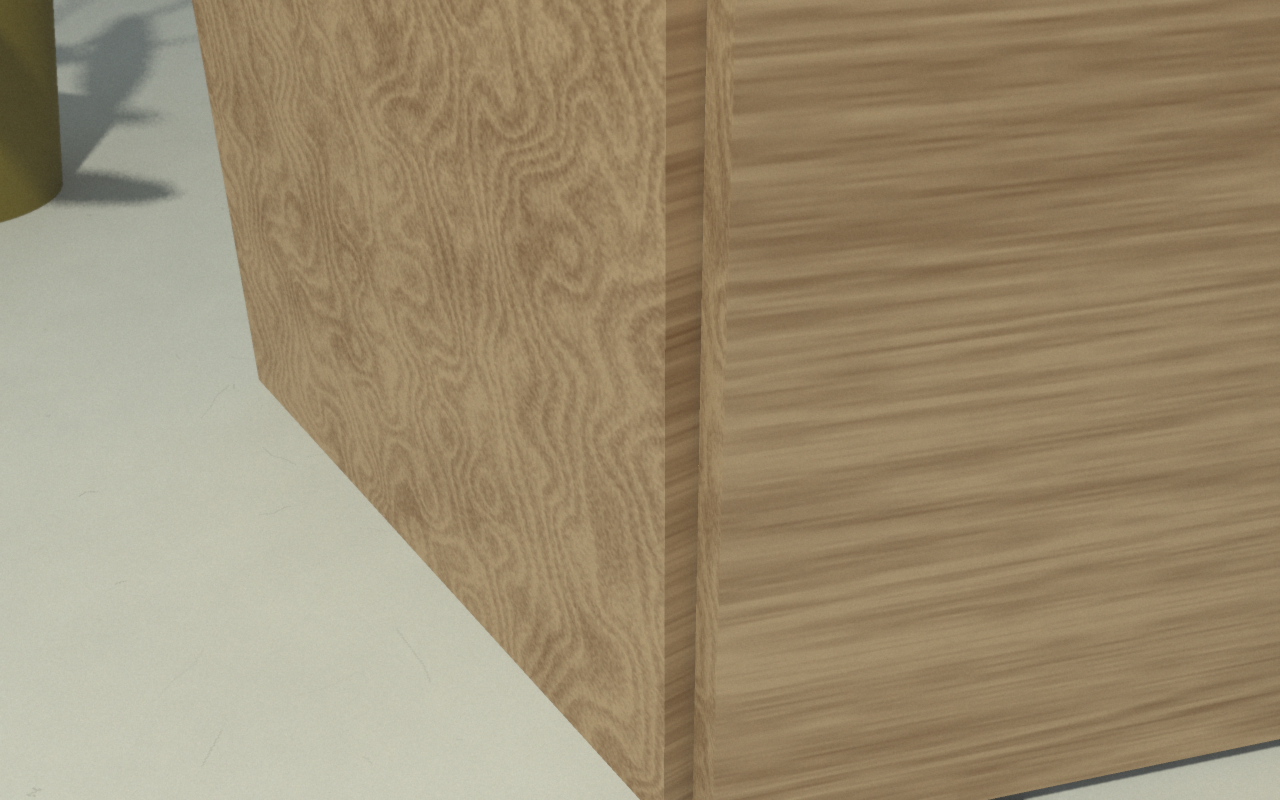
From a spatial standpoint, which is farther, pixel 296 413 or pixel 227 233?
pixel 227 233

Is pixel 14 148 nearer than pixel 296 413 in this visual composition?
No

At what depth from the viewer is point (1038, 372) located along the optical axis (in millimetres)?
233

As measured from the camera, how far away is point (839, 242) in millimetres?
210

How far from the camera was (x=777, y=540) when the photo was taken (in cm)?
23.8

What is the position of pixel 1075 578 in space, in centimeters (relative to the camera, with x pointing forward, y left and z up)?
(26.1, -8.2, -3.4)

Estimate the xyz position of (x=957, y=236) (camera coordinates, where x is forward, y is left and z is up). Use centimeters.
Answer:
(21.5, -4.9, 2.5)

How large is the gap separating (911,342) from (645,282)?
4.4 cm

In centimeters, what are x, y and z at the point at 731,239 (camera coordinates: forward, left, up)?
(20.5, -1.4, 2.4)

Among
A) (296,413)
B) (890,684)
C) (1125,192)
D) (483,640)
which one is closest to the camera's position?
(1125,192)

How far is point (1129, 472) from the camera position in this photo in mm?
250

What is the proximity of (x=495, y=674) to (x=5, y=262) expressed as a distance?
0.985 feet

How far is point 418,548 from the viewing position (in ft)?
1.189

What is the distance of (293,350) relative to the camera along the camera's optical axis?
1.314 ft

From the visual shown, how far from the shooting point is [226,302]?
0.487 m

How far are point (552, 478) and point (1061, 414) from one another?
0.100 meters

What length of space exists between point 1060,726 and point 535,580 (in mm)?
114

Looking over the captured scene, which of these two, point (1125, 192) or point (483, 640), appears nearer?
point (1125, 192)

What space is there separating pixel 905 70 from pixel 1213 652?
0.151 meters

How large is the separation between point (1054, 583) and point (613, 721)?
3.74 inches

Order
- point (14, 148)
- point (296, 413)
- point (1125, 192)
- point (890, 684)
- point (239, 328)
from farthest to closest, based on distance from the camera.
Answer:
point (14, 148) → point (239, 328) → point (296, 413) → point (890, 684) → point (1125, 192)

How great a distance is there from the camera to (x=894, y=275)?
0.216 metres

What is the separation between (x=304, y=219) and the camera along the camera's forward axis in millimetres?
357
